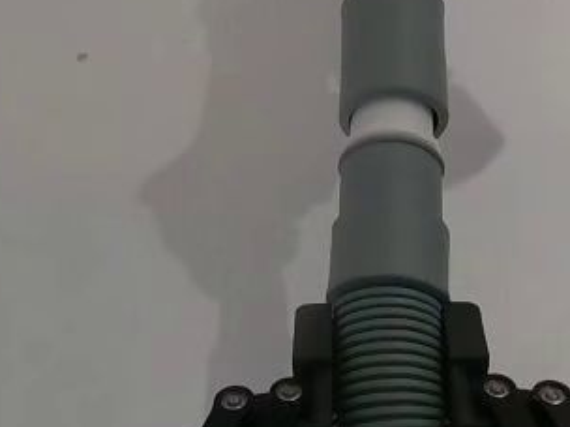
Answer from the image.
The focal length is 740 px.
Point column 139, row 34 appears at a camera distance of 0.37 meters.
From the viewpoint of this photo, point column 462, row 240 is 0.29 meters away.
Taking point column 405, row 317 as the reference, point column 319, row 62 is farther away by 0.20 meters.
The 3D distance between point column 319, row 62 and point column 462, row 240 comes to 0.12 meters.
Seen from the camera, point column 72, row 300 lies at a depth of 0.29 meters.
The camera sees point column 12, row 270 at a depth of 0.30 meters.
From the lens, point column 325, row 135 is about 0.33 meters away.
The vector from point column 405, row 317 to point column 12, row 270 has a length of 0.19 meters.
